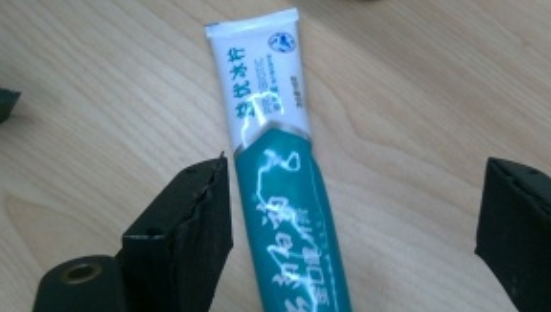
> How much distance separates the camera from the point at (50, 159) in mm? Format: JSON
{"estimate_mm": 198}
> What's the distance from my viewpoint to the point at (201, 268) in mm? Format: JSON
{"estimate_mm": 82}
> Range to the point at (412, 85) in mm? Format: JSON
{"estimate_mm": 198}
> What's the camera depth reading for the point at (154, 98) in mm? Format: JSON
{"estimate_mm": 205}
